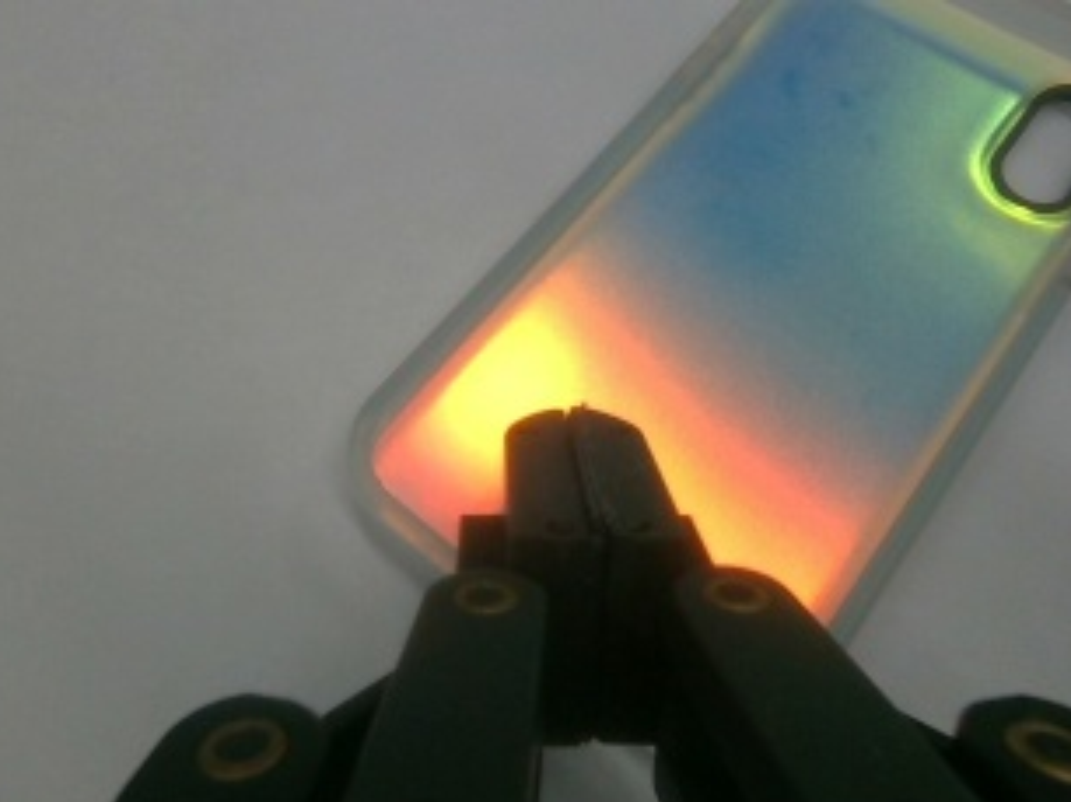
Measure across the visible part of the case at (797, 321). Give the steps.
Real span ≈ 8.0 cm
Edge pixels: (579, 181), (977, 437)
Span in pixels = √((977 − 579)² + (437 − 181)²) = 473 px
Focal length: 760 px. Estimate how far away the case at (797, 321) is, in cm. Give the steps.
Distance from the camera = focal length × real span ÷ span in pixels = 760 × 8.0 ÷ 473 = 12.9 cm
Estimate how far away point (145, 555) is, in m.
0.119
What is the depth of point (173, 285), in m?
0.133
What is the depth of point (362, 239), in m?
0.136
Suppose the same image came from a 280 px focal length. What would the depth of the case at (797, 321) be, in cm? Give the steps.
Distance from the camera = focal length × real span ÷ span in pixels = 280 × 8.0 ÷ 473 = 4.7 cm
